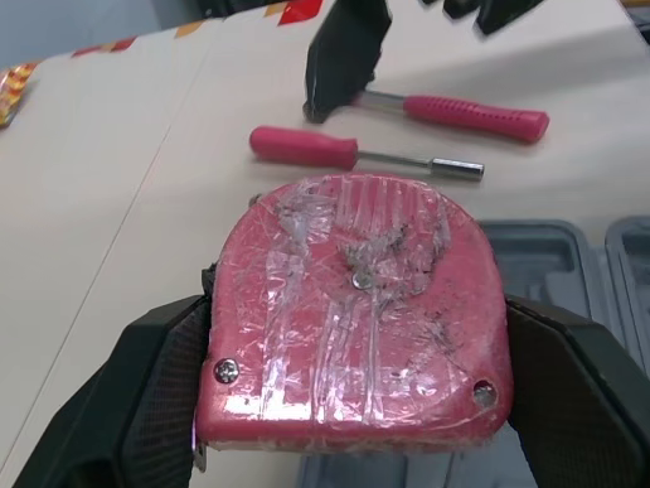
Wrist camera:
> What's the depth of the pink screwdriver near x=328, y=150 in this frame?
Roughly 13.5 inches.
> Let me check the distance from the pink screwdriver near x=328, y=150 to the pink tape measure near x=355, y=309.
Roughly 10.3 inches.
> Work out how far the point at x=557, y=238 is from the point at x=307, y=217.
Roughly 7.5 inches.
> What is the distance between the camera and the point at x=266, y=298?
Roughly 3.7 inches.
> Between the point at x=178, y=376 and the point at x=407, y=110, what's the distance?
Roughly 12.7 inches.
